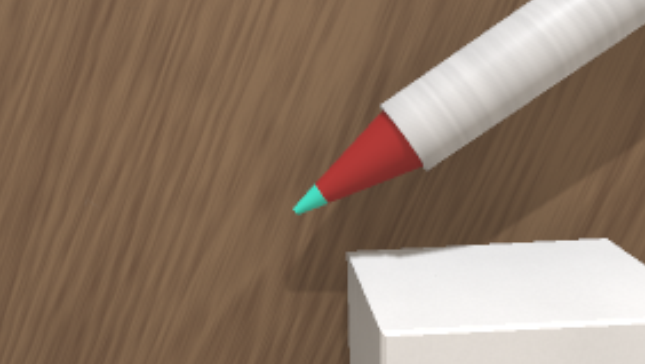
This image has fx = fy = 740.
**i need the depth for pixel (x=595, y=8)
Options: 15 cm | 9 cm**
15 cm

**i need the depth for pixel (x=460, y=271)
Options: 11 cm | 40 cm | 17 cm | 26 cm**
17 cm

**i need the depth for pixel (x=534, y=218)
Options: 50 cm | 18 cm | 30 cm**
18 cm

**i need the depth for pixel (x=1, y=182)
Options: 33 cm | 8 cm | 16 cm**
16 cm

